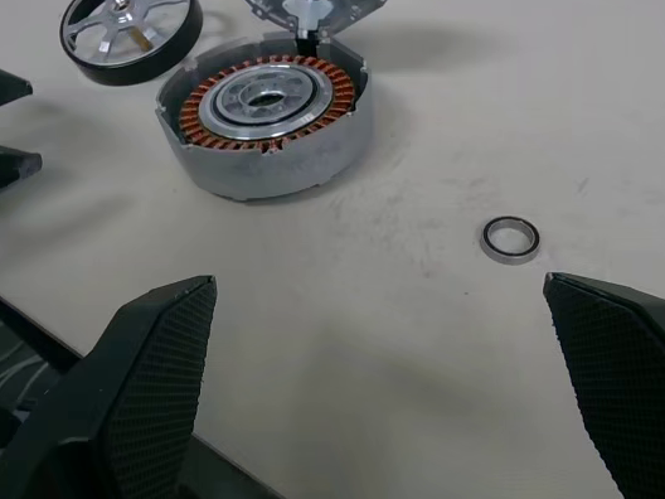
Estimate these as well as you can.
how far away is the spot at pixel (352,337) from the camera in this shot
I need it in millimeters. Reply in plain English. In this image, the depth of the spot at pixel (352,337) is roughly 161mm.
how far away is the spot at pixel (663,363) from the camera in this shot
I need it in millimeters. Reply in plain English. In this image, the depth of the spot at pixel (663,363) is roughly 69mm.
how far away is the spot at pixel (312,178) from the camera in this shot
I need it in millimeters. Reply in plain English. In this image, the depth of the spot at pixel (312,178) is roughly 195mm.
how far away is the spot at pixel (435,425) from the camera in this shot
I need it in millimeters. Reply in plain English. In this image, the depth of the spot at pixel (435,425) is roughly 140mm.
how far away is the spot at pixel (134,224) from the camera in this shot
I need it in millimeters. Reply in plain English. In this image, the depth of the spot at pixel (134,224) is roughly 204mm.
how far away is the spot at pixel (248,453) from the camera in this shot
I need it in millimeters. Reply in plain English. In this image, the depth of the spot at pixel (248,453) is roughly 142mm.
